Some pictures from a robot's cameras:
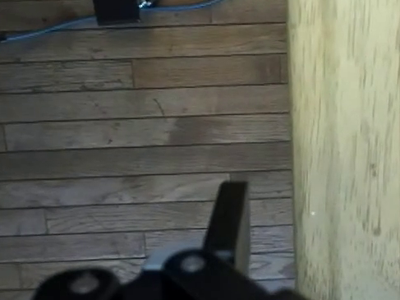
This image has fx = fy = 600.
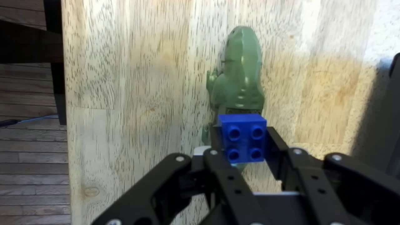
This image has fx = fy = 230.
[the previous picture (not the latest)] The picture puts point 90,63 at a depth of 1.21 m.
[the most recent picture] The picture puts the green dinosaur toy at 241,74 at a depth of 0.18 m.
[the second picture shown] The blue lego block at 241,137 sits 0.16 m from the camera.
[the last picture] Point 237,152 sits 0.16 m from the camera.
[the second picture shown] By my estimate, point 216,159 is 0.12 m from the camera.
